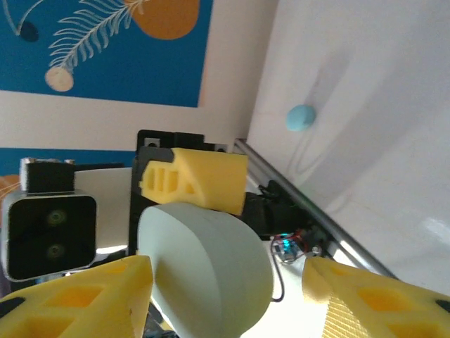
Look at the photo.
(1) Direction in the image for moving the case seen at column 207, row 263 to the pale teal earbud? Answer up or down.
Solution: up
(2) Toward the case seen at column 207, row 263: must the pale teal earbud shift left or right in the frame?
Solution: left
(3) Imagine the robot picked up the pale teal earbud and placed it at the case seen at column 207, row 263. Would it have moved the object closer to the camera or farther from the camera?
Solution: closer
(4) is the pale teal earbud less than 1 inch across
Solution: no
